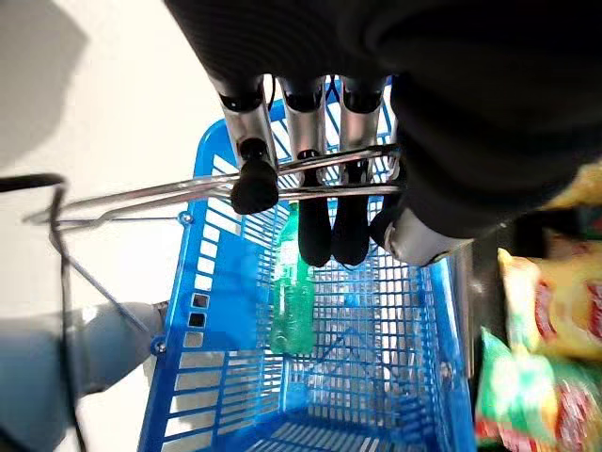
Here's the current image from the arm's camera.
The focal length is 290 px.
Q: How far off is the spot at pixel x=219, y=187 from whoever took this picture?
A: Around 15.8 centimeters.
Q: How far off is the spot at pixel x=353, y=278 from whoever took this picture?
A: Around 44.7 centimeters.
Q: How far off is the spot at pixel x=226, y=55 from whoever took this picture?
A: Around 7.0 centimeters.
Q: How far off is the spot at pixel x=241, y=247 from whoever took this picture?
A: Around 39.6 centimeters.
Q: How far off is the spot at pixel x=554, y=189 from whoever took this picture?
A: Around 6.4 centimeters.
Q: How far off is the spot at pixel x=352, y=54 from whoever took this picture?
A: Around 6.2 centimeters.
